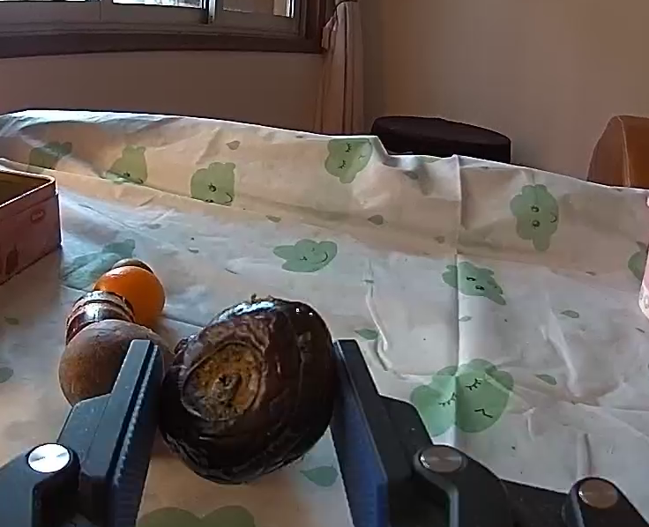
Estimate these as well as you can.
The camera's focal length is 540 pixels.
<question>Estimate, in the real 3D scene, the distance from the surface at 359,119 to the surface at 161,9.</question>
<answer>3.7 feet</answer>
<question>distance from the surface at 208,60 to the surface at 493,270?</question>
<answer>5.5 feet</answer>
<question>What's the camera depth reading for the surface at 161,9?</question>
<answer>5.3 feet</answer>
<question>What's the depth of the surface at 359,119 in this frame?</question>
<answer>8.2 feet</answer>
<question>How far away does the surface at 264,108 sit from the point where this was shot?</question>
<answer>7.1 feet</answer>
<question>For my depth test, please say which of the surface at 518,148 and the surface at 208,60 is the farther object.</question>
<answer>the surface at 518,148</answer>
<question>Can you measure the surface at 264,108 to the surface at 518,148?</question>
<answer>3.9 feet</answer>
